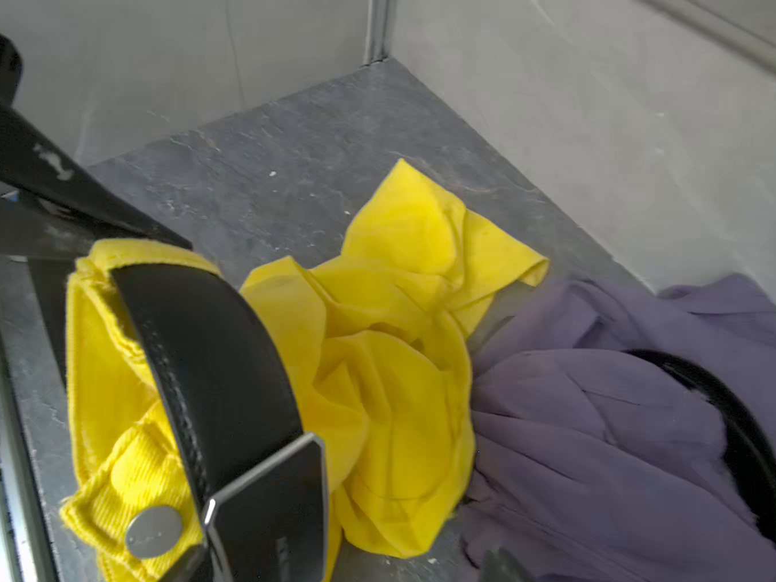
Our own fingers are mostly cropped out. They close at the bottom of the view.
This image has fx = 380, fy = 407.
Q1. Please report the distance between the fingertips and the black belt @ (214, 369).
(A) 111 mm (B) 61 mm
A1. B

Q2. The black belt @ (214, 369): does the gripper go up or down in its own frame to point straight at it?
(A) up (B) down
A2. A

